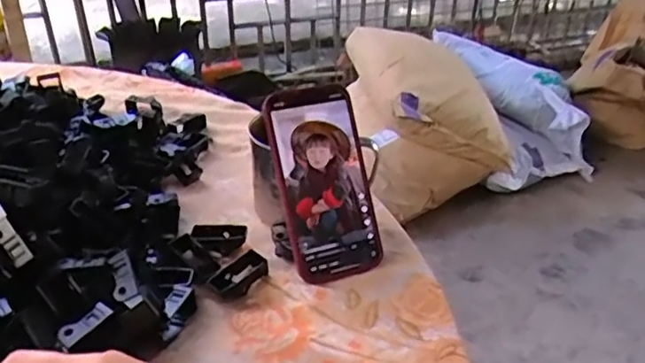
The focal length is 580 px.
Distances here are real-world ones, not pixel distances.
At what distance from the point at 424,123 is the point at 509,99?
1.180 feet

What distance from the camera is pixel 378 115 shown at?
5.233 feet

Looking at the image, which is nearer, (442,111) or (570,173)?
(442,111)

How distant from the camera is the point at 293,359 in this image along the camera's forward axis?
42.2 cm

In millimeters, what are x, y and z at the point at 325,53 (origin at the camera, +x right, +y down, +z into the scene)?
(10, -425, 1936)

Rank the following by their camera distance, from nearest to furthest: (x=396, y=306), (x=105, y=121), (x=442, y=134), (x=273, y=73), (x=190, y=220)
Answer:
(x=396, y=306) < (x=190, y=220) < (x=105, y=121) < (x=442, y=134) < (x=273, y=73)

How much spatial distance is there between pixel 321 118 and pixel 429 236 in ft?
4.336

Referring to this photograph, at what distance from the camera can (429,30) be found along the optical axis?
172.5 centimetres

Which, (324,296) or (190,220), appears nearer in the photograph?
(324,296)

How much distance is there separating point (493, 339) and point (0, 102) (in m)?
1.190

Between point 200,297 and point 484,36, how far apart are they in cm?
138.5

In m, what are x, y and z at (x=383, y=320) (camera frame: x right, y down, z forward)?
(0.047, 0.107, 0.450)

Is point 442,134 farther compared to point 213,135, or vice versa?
point 442,134

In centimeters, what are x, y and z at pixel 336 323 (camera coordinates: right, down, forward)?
(1.1, 11.0, 45.0)

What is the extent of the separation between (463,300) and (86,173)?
114.0 centimetres

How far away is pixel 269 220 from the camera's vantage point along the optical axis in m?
0.536

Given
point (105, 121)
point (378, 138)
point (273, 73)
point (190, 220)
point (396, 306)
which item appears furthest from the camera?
point (273, 73)

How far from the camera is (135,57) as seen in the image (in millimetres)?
1736

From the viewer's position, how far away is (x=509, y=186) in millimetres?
1656

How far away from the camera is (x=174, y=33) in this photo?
177.6 cm

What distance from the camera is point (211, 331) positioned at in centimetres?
43.8

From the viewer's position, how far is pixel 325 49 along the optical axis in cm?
191.8

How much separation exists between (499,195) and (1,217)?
1534 mm
